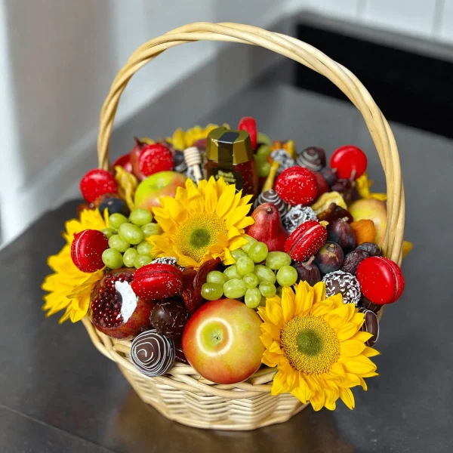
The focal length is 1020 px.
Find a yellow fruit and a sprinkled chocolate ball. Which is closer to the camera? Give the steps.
Yellow fruit: at (371, 214), depth: about 109.4 cm
Sprinkled chocolate ball: at (152, 353), depth: about 93.6 cm
Depths: 93.6 < 109.4
Closer to the camera: sprinkled chocolate ball
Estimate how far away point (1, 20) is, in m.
1.401
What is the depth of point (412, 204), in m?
1.342
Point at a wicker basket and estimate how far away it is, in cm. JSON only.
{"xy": [183, 379], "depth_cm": 96.2}
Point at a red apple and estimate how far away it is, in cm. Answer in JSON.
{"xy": [223, 341], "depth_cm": 93.9}
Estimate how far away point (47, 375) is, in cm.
109.9
